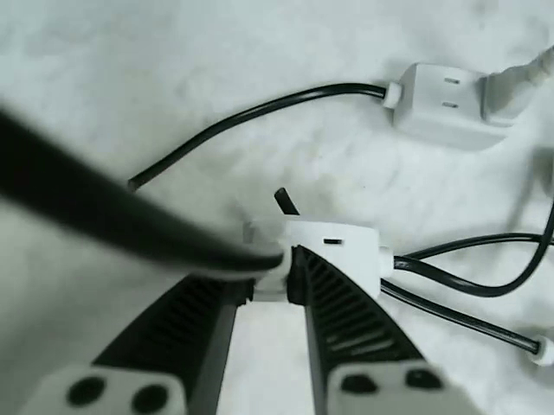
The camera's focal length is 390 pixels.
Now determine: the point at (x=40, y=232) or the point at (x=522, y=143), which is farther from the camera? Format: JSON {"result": "point at (x=522, y=143)"}
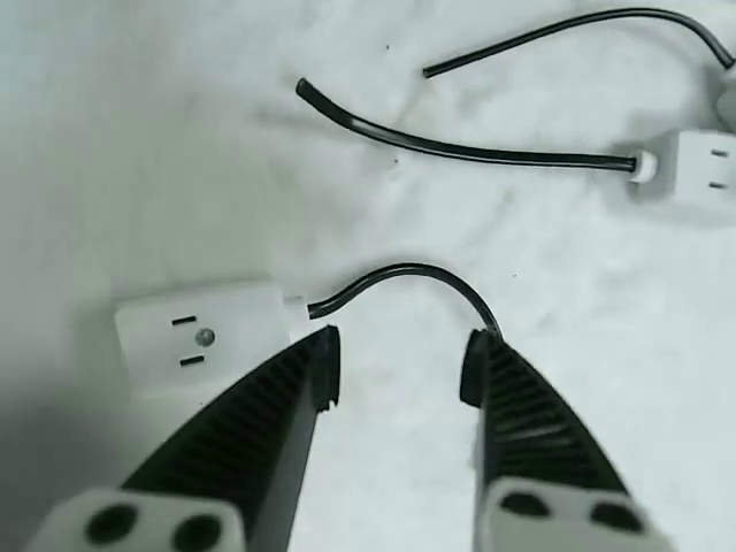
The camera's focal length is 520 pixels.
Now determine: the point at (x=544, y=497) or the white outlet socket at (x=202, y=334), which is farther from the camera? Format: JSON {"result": "white outlet socket at (x=202, y=334)"}
